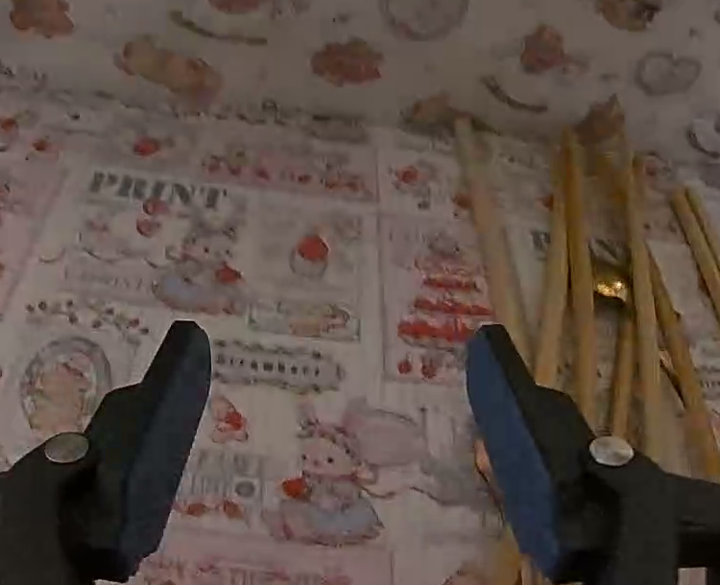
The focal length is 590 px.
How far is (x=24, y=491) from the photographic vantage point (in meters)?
0.063

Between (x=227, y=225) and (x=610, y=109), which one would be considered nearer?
(x=227, y=225)

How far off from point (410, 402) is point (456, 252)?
0.221 ft

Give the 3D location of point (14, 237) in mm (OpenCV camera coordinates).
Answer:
(-121, -15, 183)

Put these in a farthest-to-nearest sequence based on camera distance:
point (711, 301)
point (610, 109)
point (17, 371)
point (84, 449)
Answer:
point (610, 109), point (711, 301), point (17, 371), point (84, 449)

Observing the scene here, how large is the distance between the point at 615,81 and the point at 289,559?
240 millimetres

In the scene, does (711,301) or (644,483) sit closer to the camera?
(644,483)

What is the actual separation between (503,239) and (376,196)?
0.175ft

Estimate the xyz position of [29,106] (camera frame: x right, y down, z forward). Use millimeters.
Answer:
(-147, -77, 223)

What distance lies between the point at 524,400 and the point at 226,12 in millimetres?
182

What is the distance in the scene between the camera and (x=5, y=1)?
18.4 centimetres

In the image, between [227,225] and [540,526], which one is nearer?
[540,526]

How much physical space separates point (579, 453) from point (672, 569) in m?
0.026

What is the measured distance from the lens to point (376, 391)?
0.584 feet

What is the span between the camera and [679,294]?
22.7 centimetres

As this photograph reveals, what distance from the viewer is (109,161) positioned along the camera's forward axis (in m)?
0.214

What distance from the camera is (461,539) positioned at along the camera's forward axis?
154mm

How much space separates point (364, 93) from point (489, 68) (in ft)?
0.182

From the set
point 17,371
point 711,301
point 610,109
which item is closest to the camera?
point 17,371

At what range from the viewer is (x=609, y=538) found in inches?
2.68

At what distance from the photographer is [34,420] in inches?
5.82

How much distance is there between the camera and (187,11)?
0.200 m

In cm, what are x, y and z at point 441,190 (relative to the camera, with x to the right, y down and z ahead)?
(3.4, -4.2, 24.0)
